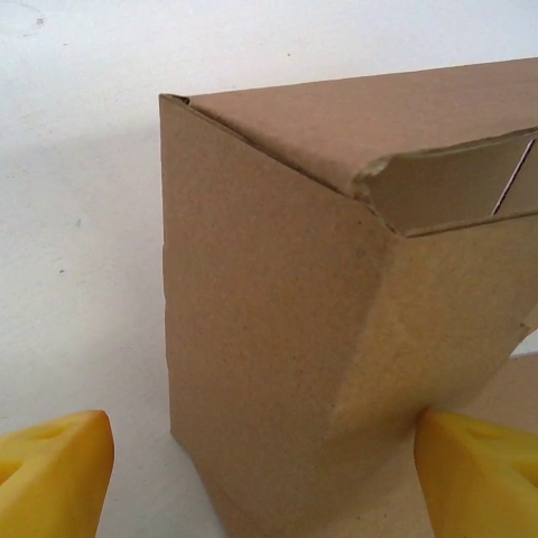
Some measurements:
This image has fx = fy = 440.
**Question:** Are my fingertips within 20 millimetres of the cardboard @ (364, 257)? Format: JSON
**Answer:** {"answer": false}

